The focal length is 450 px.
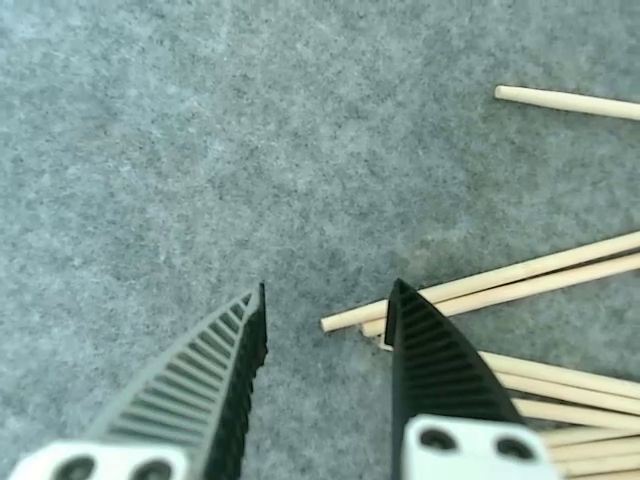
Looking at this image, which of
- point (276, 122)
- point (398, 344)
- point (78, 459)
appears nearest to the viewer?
point (78, 459)

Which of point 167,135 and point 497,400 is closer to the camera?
point 497,400

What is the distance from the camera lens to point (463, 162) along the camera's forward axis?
15.2 centimetres

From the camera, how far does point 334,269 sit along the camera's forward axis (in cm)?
14.9

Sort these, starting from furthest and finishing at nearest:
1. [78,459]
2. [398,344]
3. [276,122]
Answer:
[276,122], [398,344], [78,459]

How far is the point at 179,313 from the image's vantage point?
0.144 m

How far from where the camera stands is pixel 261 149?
0.145 m

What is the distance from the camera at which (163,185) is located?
5.61 inches

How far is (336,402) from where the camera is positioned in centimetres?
15.1

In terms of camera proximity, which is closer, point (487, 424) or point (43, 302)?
point (487, 424)

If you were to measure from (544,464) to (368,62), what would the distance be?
4.82 inches

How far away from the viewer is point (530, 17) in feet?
0.502

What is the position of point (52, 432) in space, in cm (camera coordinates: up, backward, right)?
(-5.9, -14.2, -8.4)

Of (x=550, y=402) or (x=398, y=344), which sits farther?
(x=550, y=402)

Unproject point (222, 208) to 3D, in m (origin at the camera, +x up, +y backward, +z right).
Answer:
(0.011, -0.145, -0.031)

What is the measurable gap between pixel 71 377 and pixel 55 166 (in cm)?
6.6

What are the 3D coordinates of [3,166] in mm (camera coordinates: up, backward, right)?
(24, -138, -97)

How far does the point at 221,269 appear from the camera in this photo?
0.145 meters

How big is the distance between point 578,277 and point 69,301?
6.56 inches

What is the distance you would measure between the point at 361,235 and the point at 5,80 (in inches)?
4.71

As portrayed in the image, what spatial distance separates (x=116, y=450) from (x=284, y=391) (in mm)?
80

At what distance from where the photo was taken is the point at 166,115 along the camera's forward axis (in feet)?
0.465

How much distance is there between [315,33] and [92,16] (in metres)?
0.069
